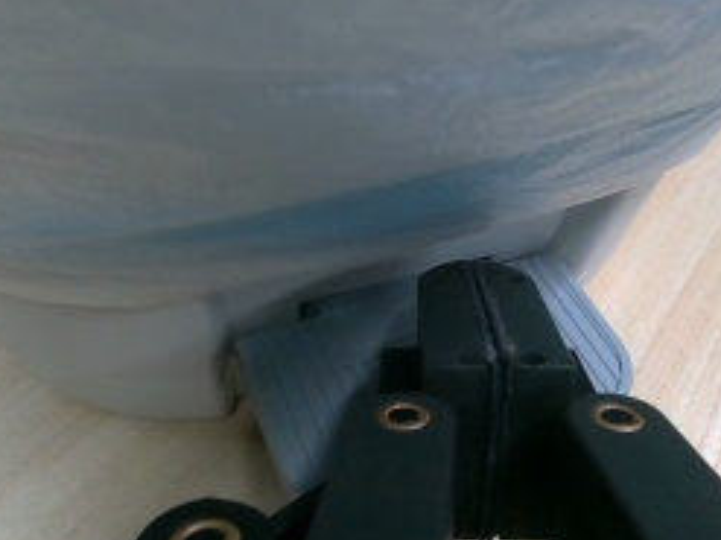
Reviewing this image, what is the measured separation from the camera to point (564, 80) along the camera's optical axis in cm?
6.1

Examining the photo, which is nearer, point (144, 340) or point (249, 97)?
point (249, 97)

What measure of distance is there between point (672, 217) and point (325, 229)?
15.3cm

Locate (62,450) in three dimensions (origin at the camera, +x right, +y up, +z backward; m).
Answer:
(-0.059, -0.036, -0.132)

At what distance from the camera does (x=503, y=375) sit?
7.6cm

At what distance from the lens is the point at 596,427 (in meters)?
0.067

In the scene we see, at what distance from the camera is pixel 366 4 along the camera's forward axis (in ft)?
0.161

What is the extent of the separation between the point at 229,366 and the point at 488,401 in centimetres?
4.5

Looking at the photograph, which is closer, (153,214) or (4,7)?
(4,7)

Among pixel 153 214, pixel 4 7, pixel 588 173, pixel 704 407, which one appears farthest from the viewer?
pixel 704 407

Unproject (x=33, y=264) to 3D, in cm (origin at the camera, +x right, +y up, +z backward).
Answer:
(-3.7, 0.1, -7.6)

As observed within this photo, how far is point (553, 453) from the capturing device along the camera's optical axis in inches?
2.90

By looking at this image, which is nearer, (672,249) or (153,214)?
(153,214)

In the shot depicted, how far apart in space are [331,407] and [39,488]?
0.235ft

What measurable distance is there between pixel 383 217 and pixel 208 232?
2.1cm

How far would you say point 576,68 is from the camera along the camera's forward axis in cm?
6.0

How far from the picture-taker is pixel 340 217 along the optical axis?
0.074 meters

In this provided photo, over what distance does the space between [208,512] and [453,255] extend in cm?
6.3

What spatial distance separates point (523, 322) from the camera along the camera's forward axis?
0.277 ft

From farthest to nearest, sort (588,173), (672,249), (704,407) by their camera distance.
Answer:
(672,249) → (704,407) → (588,173)

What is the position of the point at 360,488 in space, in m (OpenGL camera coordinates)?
(0.000, -0.021, -0.060)

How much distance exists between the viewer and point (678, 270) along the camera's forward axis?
176 millimetres

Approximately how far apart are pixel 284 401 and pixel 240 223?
31 millimetres
